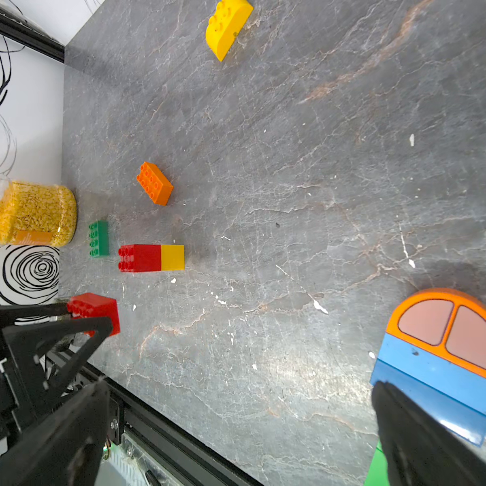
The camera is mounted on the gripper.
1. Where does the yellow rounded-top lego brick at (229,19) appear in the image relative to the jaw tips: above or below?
In the image, the yellow rounded-top lego brick at (229,19) is above the jaw tips.
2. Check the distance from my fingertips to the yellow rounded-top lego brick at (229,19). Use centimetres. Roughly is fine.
Around 36 centimetres, I'd say.
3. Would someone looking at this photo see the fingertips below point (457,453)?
No.
